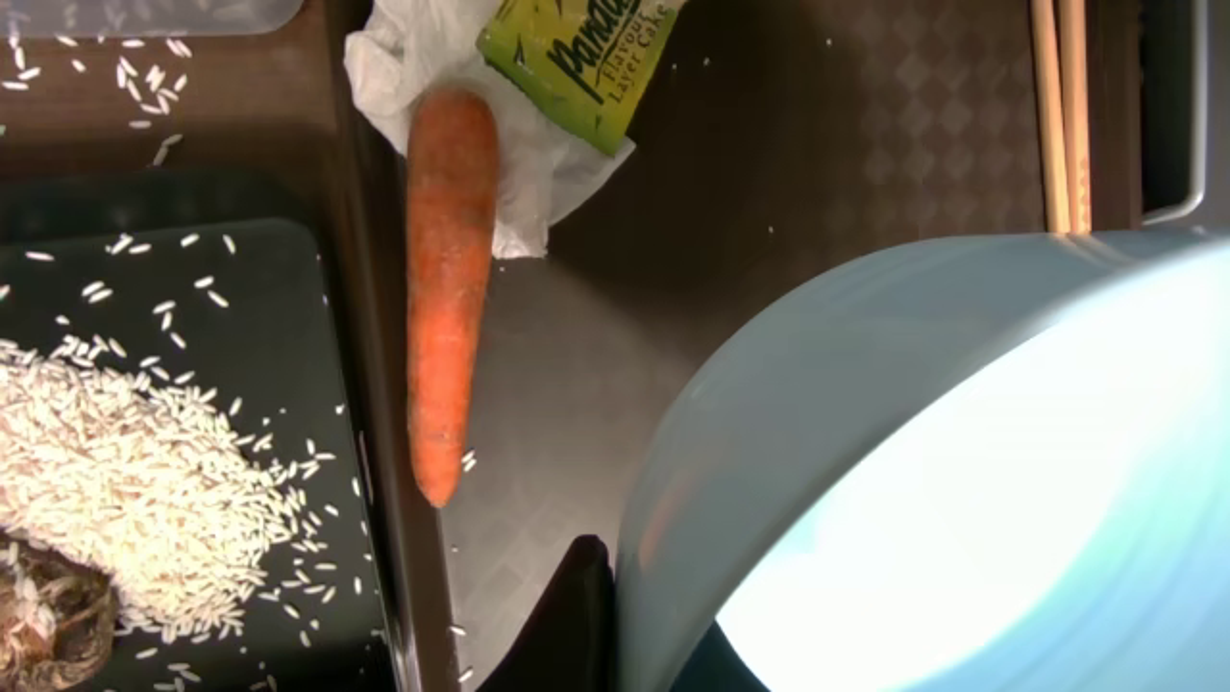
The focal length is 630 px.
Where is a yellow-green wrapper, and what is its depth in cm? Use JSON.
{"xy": [573, 49], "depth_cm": 20.3}
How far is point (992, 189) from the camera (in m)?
0.250
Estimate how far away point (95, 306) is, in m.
0.198
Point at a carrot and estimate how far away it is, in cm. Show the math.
Pixel: (454, 143)
Endpoints: (453, 87), (453, 489)
Size in the image = 489 - 87 = 402 px
Physical size ≈ 13.0 cm
Distance = focal length · physical size / size in the image = 630 · 13.0 / 402 = 20.4 cm
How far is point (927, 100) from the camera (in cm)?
24.3
